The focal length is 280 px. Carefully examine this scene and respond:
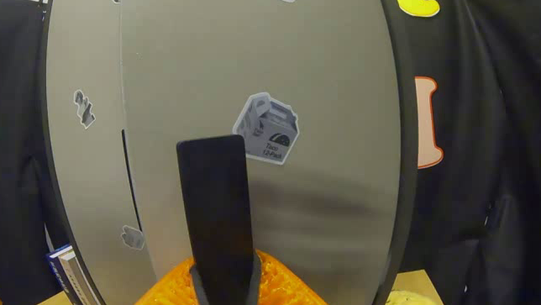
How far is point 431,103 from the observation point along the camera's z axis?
73.5 centimetres

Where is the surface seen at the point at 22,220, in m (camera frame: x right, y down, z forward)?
(-1.098, 0.380, 0.799)

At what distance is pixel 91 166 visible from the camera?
316 mm

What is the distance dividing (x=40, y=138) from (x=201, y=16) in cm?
111.1

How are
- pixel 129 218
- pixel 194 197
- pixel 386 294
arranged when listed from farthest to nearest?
pixel 129 218
pixel 386 294
pixel 194 197

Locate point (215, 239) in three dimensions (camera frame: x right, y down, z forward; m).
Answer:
(-0.024, 0.045, 0.116)

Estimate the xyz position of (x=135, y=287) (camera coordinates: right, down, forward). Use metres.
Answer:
(-0.211, 0.259, 0.354)

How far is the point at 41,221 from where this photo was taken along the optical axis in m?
0.849

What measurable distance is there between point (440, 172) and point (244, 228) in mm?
859

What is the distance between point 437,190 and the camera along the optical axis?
0.769m

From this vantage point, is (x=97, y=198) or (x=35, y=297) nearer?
(x=97, y=198)

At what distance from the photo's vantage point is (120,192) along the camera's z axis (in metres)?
0.314

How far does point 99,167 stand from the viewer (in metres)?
0.313

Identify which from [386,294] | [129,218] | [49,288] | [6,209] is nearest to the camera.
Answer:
[386,294]

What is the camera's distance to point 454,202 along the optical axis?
75.5 centimetres

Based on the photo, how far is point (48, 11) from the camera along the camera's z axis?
0.921 ft

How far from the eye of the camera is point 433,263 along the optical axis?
2.593 ft

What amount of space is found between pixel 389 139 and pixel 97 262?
47.9 cm

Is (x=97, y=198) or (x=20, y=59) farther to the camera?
(x=20, y=59)

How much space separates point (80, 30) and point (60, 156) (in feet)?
0.731

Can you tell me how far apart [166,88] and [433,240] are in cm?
99.4

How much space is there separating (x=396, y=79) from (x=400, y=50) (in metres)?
0.033

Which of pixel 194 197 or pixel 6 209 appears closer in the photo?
pixel 194 197
